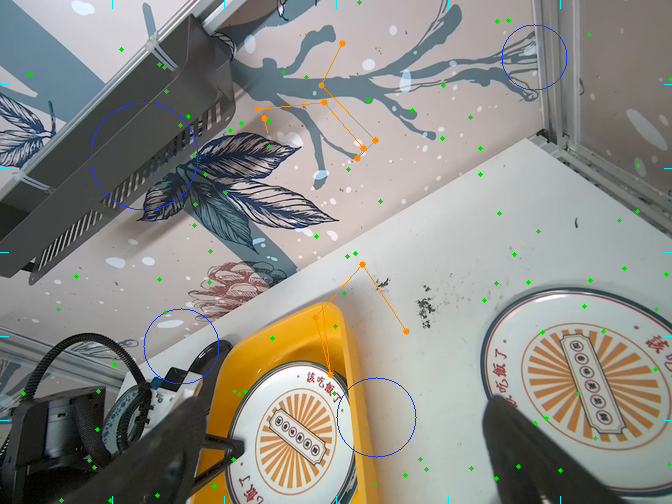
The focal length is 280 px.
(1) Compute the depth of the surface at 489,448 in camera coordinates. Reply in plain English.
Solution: The surface at 489,448 is at a depth of 9.1 centimeters.
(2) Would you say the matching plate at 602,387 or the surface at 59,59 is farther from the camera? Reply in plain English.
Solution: Of the matching plate at 602,387 and the surface at 59,59, the one sitting further away is the surface at 59,59.
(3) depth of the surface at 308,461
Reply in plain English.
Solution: The distance from the camera to the surface at 308,461 is 37.2 centimeters.
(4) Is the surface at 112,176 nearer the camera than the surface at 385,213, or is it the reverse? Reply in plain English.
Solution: Between the surface at 112,176 and the surface at 385,213, the one more in the foreground is the surface at 112,176.
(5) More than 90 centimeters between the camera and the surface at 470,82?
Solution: No.
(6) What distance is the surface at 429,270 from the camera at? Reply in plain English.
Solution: The camera is separated from the surface at 429,270 by 45.7 centimeters.
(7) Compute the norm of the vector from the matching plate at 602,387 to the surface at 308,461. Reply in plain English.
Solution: The matching plate at 602,387 and the surface at 308,461 sit about 34.0 centimeters from each other.
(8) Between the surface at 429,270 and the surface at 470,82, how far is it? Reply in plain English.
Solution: The direct distance between the surface at 470,82 and the surface at 429,270 works out to 29.3 centimeters.
